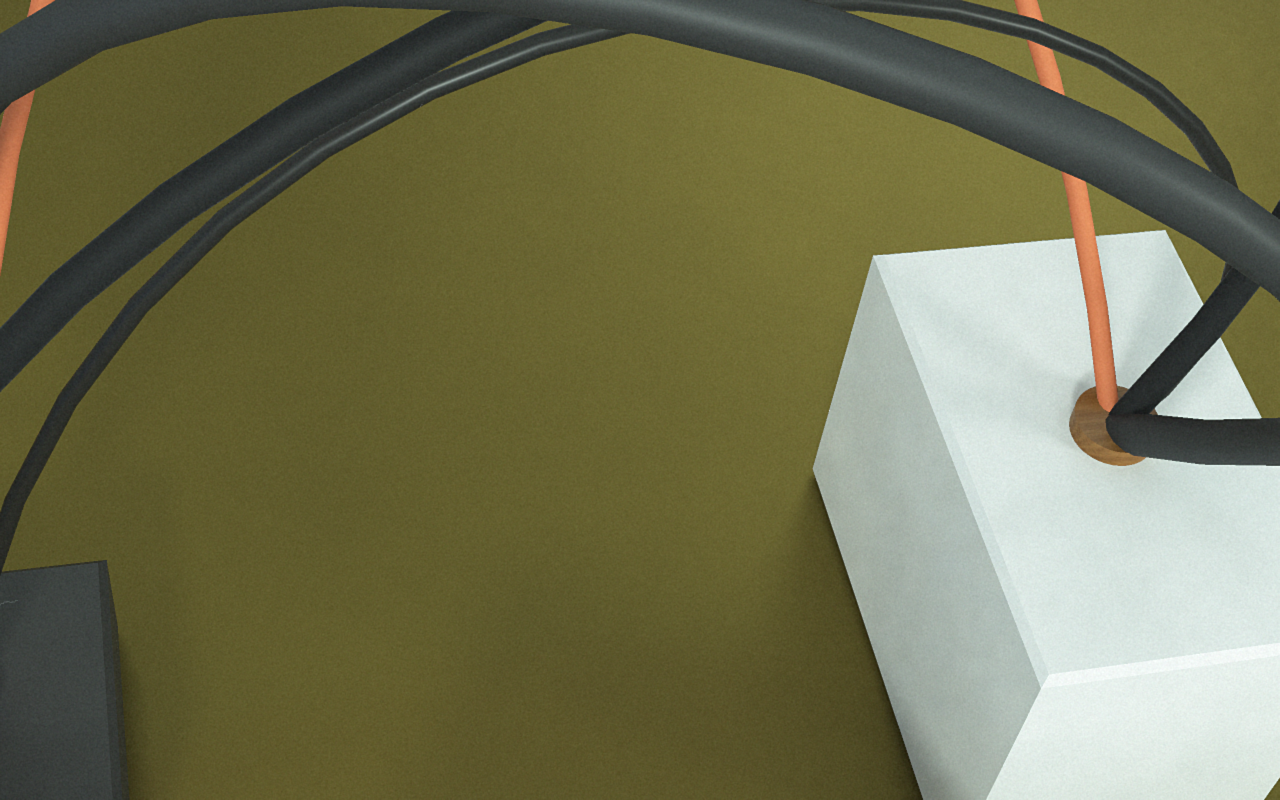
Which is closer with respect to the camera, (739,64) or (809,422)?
(809,422)

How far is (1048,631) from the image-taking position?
0.440 m

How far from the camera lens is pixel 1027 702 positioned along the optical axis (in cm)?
44.1

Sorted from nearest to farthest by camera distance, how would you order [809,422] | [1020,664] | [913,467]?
[1020,664] → [913,467] → [809,422]

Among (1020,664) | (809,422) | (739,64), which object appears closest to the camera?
(1020,664)

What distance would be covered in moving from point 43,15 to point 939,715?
11.19 inches

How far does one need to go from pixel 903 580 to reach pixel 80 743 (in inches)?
8.01

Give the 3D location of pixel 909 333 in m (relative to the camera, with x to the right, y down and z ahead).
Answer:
(0.066, -0.016, 0.493)

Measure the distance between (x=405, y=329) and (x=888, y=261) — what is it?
161 mm

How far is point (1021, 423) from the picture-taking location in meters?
0.477

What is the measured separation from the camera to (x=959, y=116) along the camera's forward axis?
28.2cm

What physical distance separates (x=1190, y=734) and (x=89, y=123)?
383 millimetres

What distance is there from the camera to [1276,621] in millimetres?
449

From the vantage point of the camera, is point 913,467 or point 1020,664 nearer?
point 1020,664

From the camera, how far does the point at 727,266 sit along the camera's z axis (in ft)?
2.061

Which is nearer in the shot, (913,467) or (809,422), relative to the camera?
(913,467)

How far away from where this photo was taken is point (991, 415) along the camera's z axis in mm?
478

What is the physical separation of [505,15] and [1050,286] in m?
0.240

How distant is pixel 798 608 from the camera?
0.550 metres

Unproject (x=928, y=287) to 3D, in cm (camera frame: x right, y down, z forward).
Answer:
(7.2, -2.8, 50.2)

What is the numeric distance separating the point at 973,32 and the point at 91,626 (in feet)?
1.262

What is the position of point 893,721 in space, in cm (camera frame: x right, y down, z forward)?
(6.6, 8.4, 53.0)

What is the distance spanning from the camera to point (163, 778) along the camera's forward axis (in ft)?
1.632
